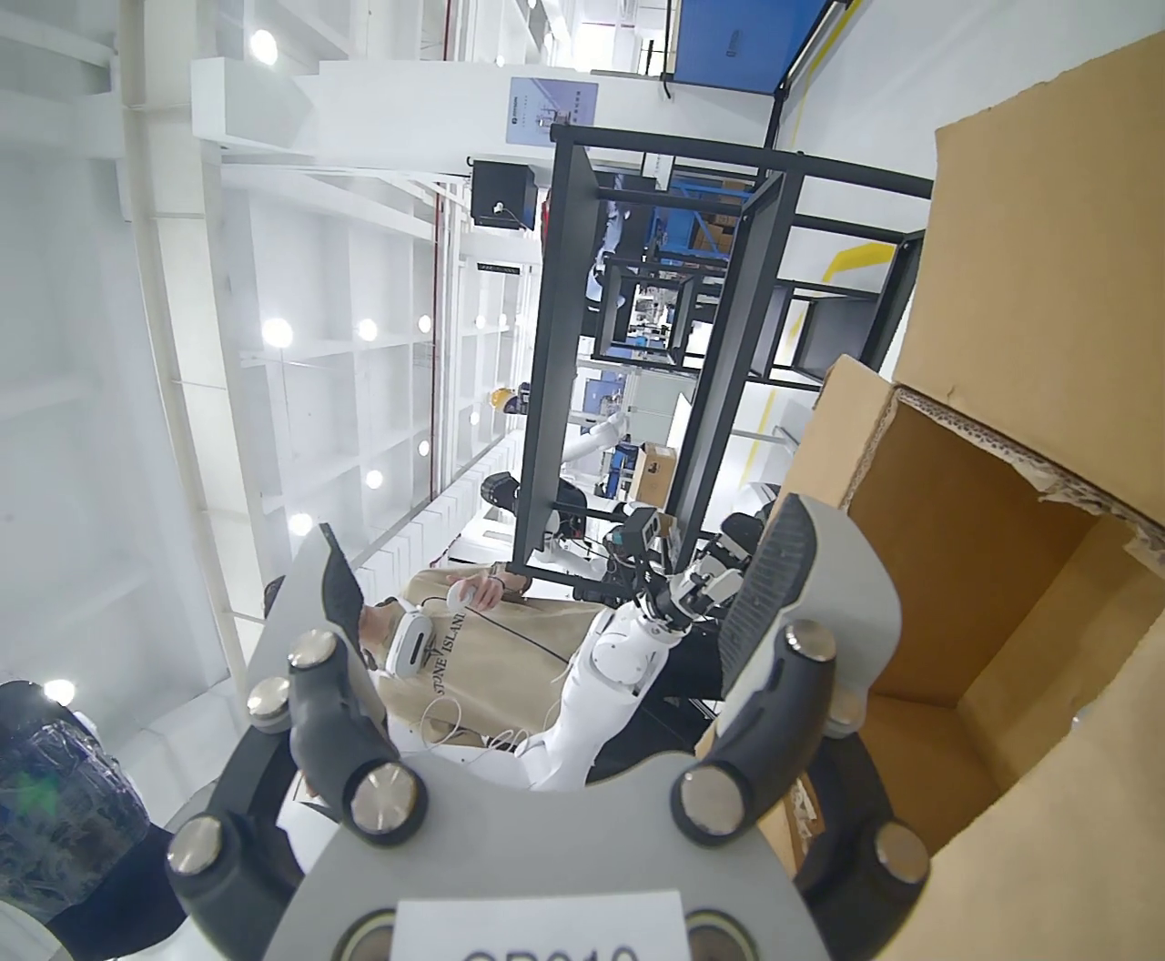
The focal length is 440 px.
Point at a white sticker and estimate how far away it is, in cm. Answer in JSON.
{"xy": [604, 925], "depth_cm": 4.6}
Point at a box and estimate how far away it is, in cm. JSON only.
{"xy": [657, 461], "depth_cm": 181.8}
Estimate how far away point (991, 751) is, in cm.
27.6
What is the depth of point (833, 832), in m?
0.070
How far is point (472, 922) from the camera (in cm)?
4.7
